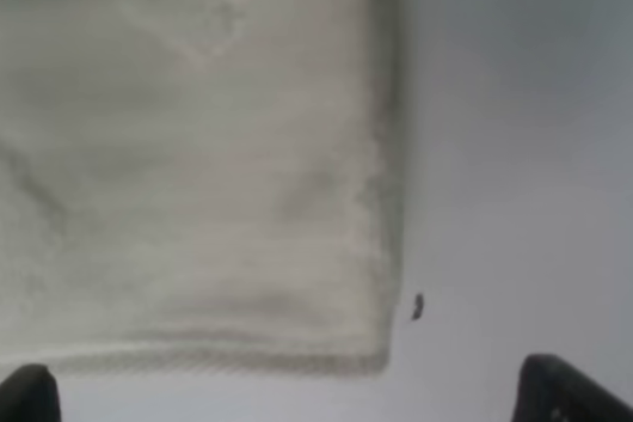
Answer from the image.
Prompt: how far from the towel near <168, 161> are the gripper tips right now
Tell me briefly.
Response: Straight-line range from the fingertips to the towel near <168, 161>: 53 millimetres.

